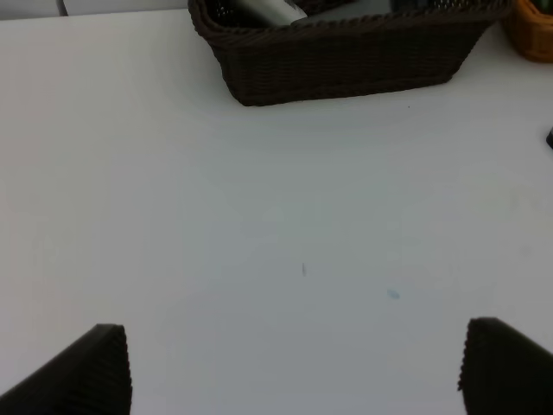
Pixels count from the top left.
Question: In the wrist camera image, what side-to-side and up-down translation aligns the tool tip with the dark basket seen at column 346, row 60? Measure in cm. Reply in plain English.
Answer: Go 6.1 cm to the right and 1.1 cm up.

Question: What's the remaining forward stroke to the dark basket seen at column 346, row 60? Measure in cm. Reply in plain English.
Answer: Around 41.8 cm to go.

